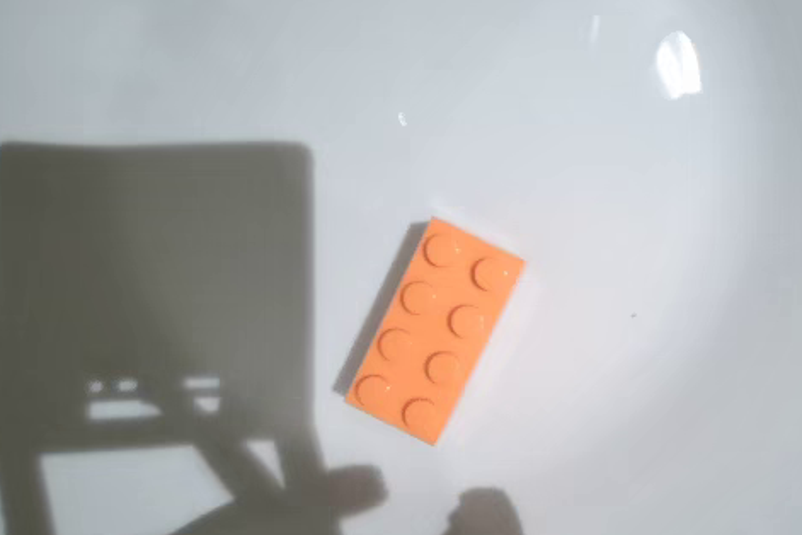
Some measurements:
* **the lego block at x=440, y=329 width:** 0.02 m
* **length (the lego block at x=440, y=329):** 0.04 m
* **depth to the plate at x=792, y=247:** 0.11 m
